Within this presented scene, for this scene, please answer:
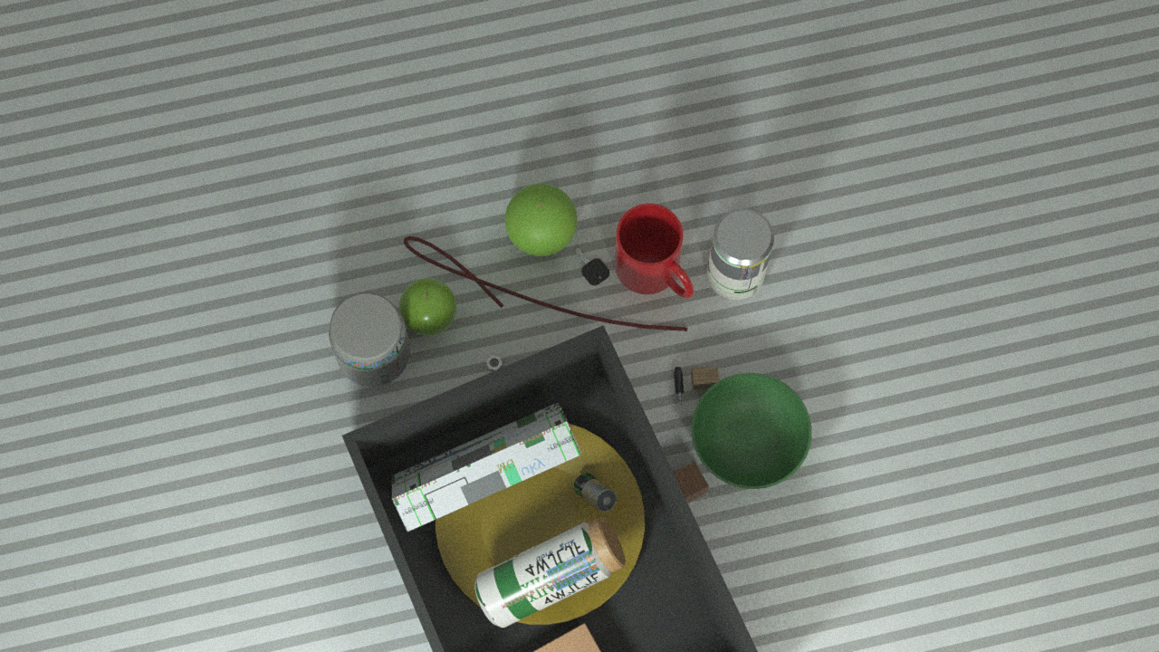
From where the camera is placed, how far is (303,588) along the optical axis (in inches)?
84.14

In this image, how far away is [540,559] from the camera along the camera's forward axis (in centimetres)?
204.5

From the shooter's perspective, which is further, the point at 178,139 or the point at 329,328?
the point at 178,139

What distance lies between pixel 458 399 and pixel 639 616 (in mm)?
305

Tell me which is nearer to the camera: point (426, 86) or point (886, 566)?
point (886, 566)

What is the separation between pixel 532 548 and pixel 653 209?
40.3 centimetres

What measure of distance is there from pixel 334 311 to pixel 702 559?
47.9cm

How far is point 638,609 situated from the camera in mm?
2127

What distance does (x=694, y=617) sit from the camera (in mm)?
2125

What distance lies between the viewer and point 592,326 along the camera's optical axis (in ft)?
7.33

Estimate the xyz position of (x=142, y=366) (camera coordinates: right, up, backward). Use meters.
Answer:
(-0.490, -0.045, -2.217)

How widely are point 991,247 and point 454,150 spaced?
0.63 meters

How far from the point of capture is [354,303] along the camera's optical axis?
2140 millimetres

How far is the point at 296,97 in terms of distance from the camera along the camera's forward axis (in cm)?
232.3

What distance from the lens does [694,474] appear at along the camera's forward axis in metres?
2.15

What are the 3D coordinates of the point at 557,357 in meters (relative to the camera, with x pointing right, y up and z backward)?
(-0.024, -0.033, -2.103)
